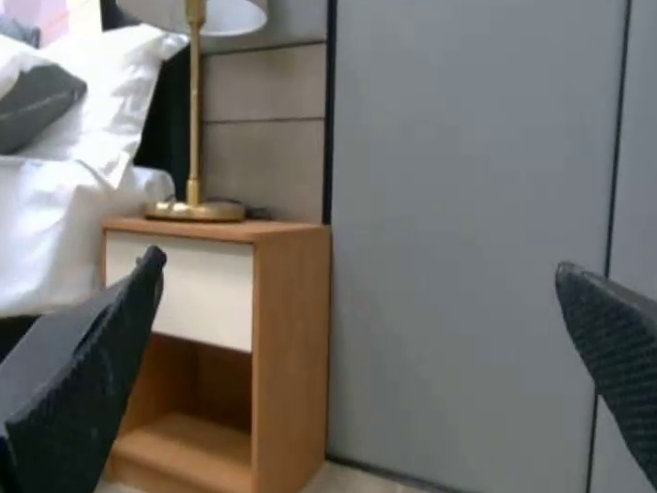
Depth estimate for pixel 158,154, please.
1.172 meters
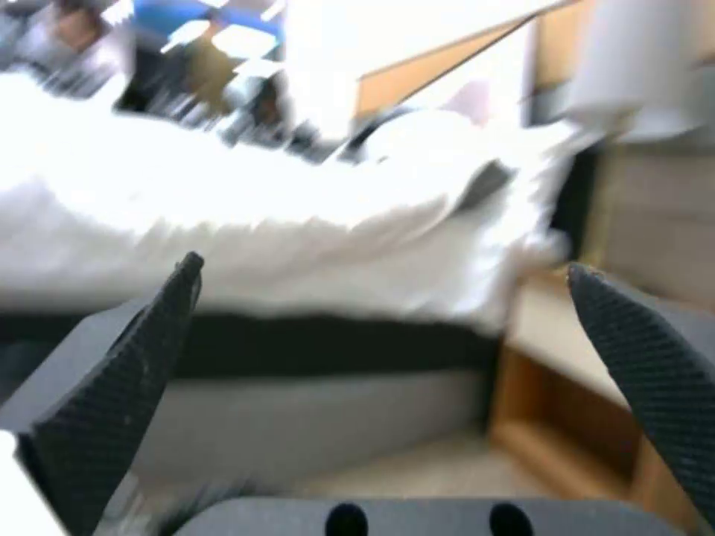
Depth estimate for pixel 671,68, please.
0.817 meters
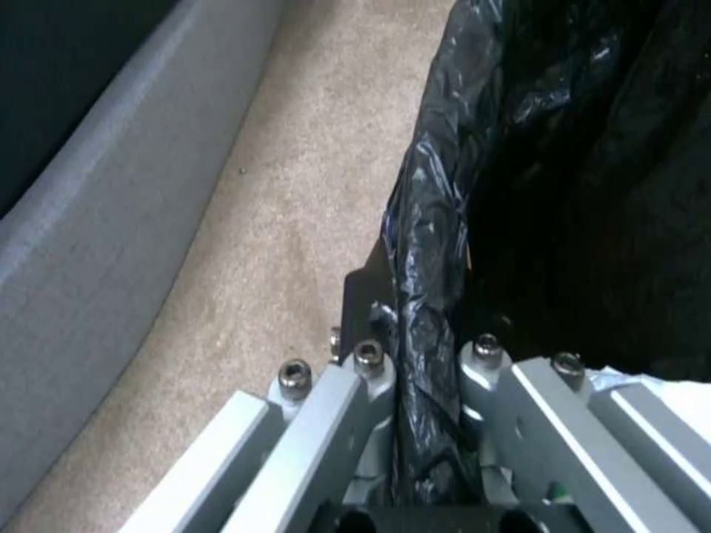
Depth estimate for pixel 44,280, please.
0.347 meters
